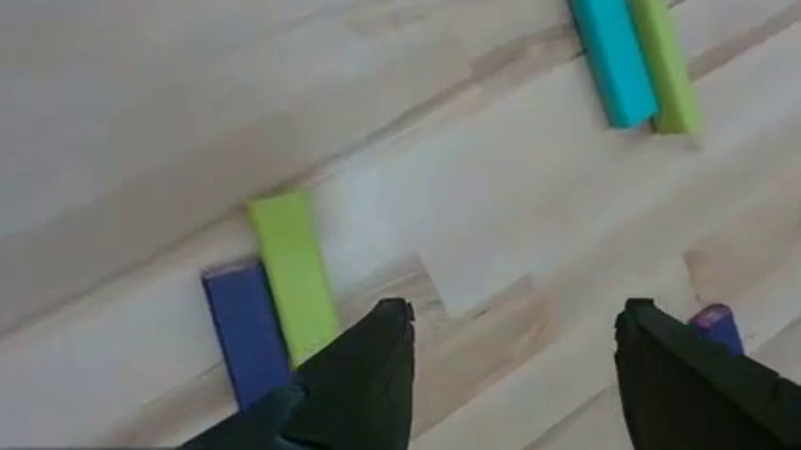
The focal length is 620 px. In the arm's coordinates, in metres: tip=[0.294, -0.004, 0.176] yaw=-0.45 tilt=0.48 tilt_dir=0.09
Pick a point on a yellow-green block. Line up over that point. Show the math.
Yellow-green block: at (279, 213)
Spot straight below the gripper: (316, 220)
Gap right in the image ≈ -0.018 m
Gap up in the image ≈ 0.005 m
Image right, in the arm's axes = (cos(yaw), sin(yaw)) = (cos(-0.45), sin(-0.45)) = (0.900, -0.435)
Image up, in the arm's axes = (-sin(yaw), cos(yaw)) = (0.435, 0.900)
Move = gap right * image right + gap up * image up = -0.018 * (0.900, -0.435) + 0.005 * (0.435, 0.900) = (-0.014, 0.012) m
Goal = tip + move = (0.294, -0.004) + (-0.014, 0.012) = (0.280, 0.008) m
Length of the move = sqrt((-0.014)^2 + 0.012^2) = 0.018 m
Lined up to begin with (within 0.02 m)? 0.018 < 0.02, so yes
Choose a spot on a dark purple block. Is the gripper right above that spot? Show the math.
Dark purple block: at (242, 314)
Spot straight below the gripper: (316, 220)
Gap right in the image ≈ -0.034 m
Gap up in the image ≈ -0.037 m
Image right, in the arm's axes = (cos(yaw), sin(yaw)) = (cos(-0.45), sin(-0.45)) = (0.900, -0.435)
Image up, in the arm's axes = (-sin(yaw), cos(yaw)) = (0.435, 0.900)
Move = gap right * image right + gap up * image up = -0.034 * (0.900, -0.435) + (-0.037) * (0.435, 0.900) = (-0.047, -0.019) m
Goal = tip + move = (0.294, -0.004) + (-0.047, -0.019) = (0.247, -0.023) m
Length of the move = sqrt((-0.047)^2 + (-0.019)^2) = 0.051 m
Lined up (within 0.02 m)? 0.051 >= 0.02, so no
